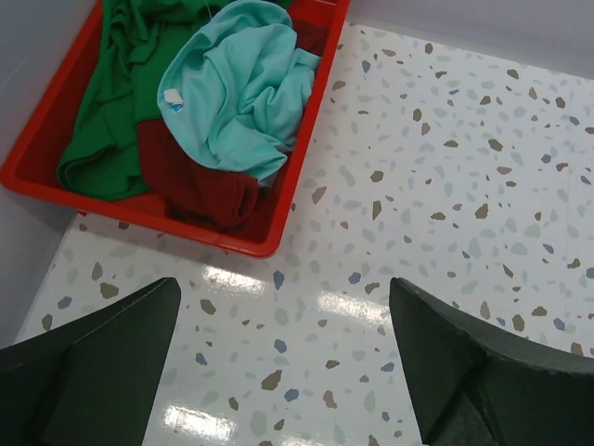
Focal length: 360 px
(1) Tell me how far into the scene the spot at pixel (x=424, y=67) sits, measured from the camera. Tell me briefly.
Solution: That's 0.521 metres.
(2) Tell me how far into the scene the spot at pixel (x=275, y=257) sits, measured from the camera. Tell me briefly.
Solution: That's 0.426 metres.
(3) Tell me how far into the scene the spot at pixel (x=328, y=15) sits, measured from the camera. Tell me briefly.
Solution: That's 0.499 metres.
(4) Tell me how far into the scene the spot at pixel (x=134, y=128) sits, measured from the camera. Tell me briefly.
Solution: That's 0.449 metres.
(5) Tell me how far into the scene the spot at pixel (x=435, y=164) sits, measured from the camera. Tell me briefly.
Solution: That's 0.474 metres.
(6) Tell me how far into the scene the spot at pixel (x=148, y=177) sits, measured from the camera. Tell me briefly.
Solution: That's 0.404 metres.
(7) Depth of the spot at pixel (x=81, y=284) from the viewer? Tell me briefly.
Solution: About 0.406 metres from the camera.
